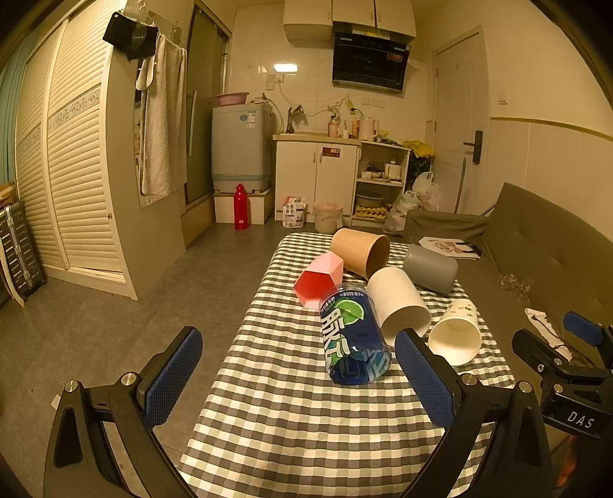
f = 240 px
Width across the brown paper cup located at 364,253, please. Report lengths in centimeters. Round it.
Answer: 7 centimetres
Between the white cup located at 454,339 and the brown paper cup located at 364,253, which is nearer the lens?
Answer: The white cup
